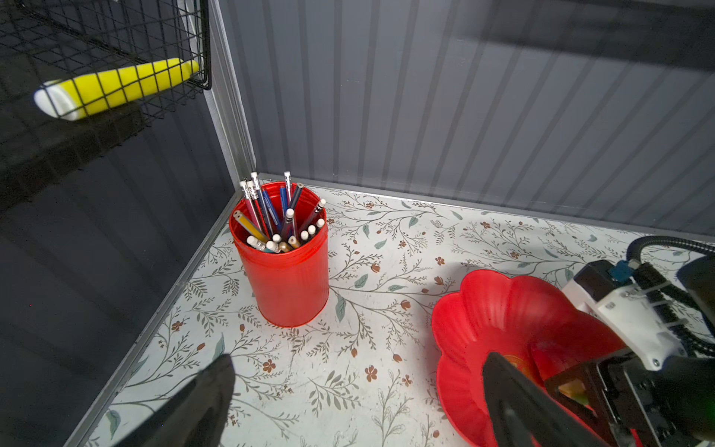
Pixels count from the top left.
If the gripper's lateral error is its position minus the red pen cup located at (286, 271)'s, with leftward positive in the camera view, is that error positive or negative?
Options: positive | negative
negative
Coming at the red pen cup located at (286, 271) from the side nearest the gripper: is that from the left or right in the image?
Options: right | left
right
